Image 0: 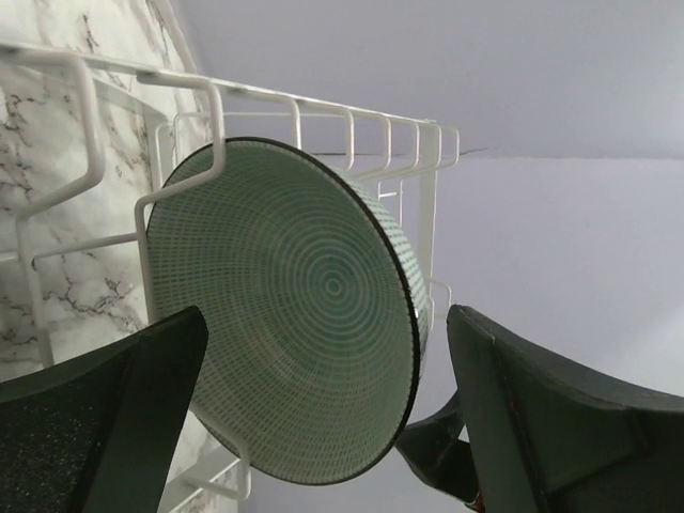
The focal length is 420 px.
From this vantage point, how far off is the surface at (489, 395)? Roughly 108mm.
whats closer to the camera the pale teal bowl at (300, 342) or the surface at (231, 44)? the pale teal bowl at (300, 342)
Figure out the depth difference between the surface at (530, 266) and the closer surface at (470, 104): 171mm, approximately.
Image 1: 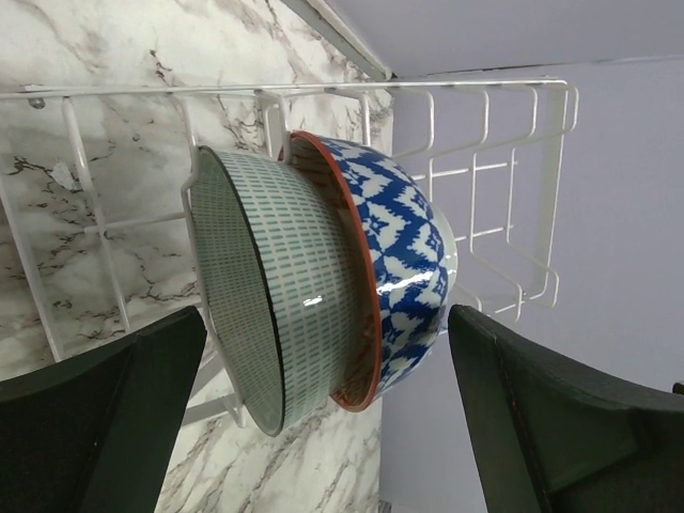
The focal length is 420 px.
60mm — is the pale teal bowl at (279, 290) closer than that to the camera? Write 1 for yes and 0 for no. 0
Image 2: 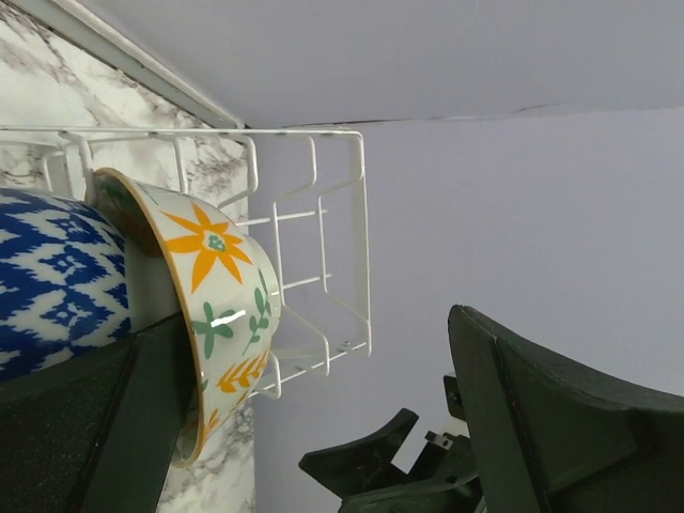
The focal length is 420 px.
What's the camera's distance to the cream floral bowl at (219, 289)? About 137mm.
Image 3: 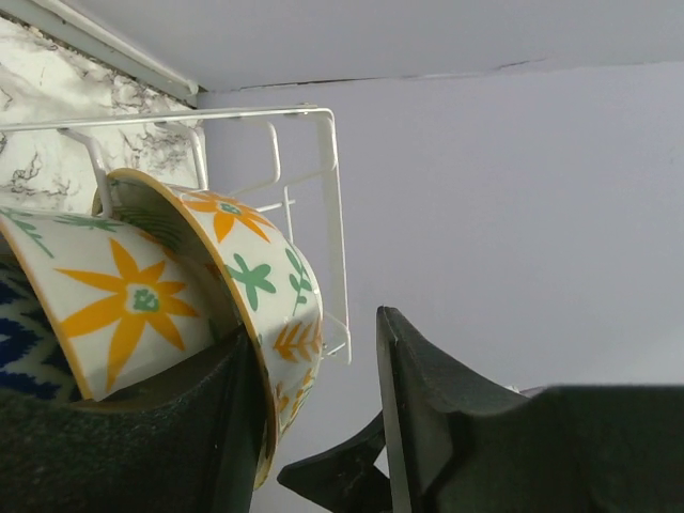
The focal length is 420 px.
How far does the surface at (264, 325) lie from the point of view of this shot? The surface at (264, 325) sits about 117mm away.
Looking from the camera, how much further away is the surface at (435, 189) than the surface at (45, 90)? 297mm behind.
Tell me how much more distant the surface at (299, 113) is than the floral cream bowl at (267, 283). About 100mm.
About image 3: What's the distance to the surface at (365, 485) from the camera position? I'd estimate 368mm.
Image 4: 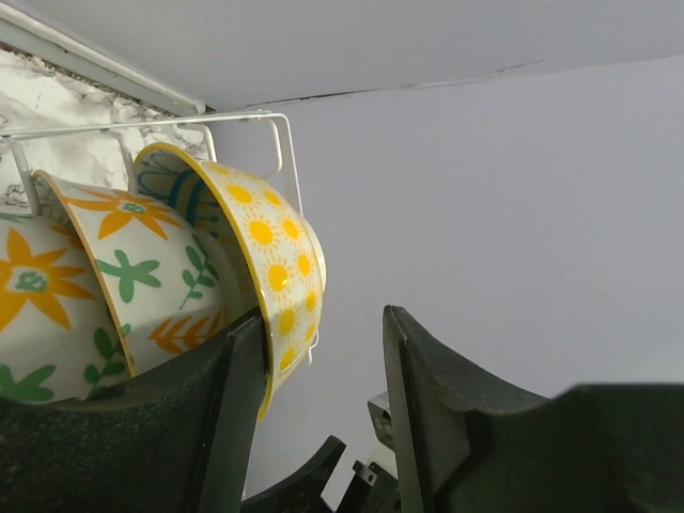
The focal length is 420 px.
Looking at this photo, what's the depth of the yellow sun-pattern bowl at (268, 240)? Depth: 145mm.
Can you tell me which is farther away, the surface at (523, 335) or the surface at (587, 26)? The farther one is the surface at (523, 335).
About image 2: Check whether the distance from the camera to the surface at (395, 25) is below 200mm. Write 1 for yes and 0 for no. 0
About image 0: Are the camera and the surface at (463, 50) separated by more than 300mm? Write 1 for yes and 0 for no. 1
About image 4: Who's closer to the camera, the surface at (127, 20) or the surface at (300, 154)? Pretty sure it's the surface at (127, 20).
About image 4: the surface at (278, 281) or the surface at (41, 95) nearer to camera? The surface at (278, 281), by the look of it.
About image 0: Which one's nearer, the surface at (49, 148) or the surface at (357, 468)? The surface at (357, 468) is closest.
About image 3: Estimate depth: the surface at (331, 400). The surface at (331, 400) sits about 650mm away.
